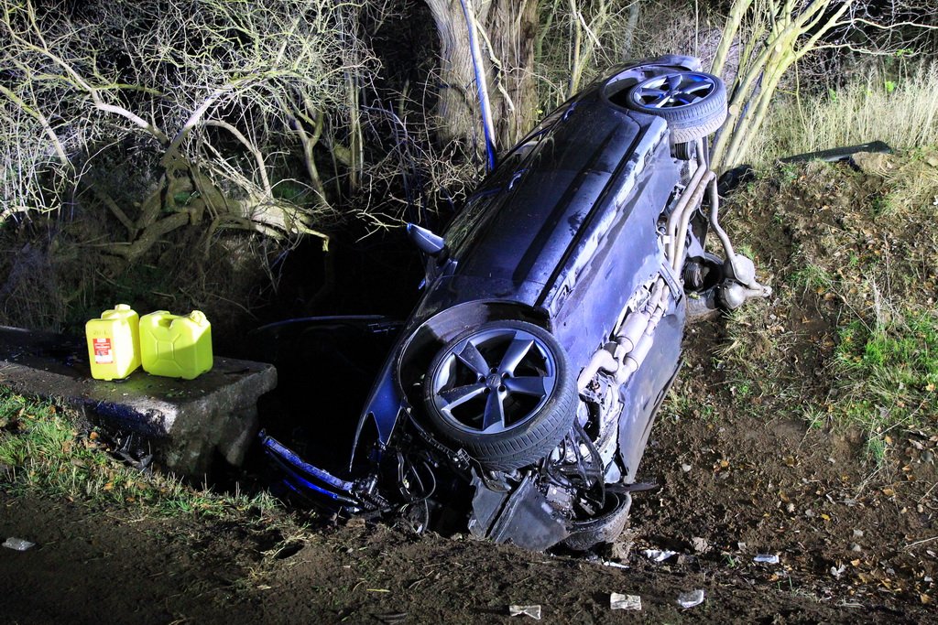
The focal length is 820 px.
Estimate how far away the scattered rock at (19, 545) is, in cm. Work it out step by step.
Endpoints: (3, 541), (32, 548)
Actual span ≈ 13.4 cm
Apparent span = sqrt((32 - 3)^2 + (548 - 541)^2) = 30 px
Depth = focal length * actual span / apparent span = 820 * 13.4 / 30 = 366.3 cm
